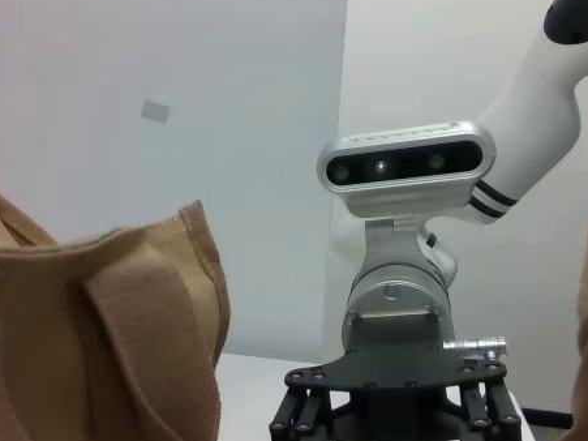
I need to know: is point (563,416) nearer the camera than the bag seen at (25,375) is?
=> No
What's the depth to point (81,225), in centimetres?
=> Around 87.1 centimetres
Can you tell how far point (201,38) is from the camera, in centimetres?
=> Around 84.1 centimetres
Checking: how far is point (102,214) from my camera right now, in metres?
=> Around 0.868 metres
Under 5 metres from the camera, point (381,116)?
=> Yes
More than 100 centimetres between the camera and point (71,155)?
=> No
